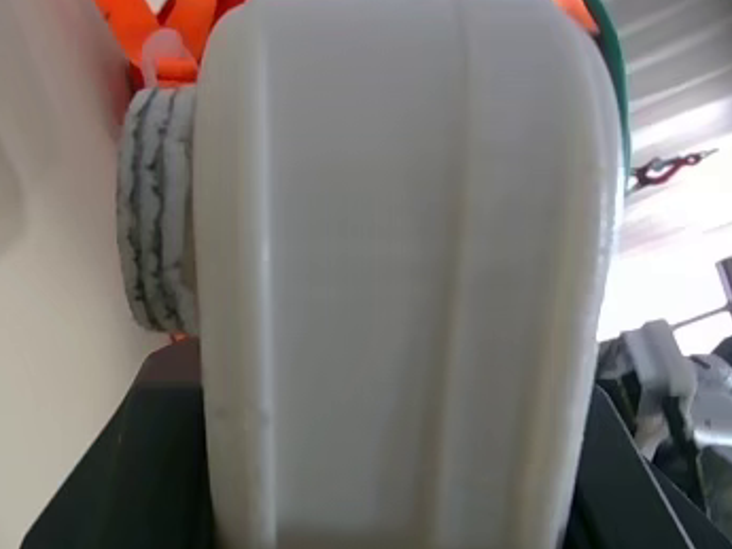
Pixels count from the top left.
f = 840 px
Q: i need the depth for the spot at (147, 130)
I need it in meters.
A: 0.066 m
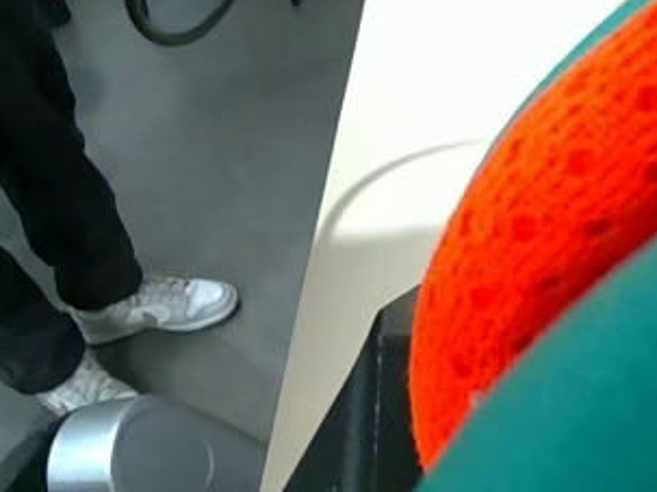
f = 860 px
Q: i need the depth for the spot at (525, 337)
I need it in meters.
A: 0.060 m
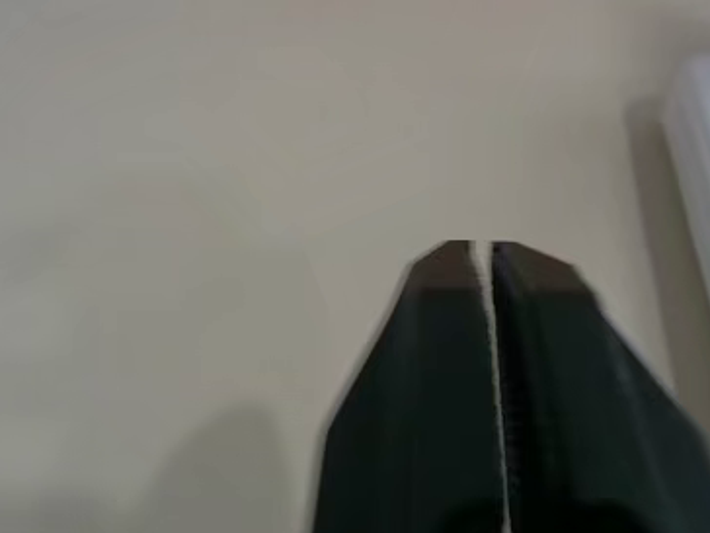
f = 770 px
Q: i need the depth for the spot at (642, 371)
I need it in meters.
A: 0.069 m
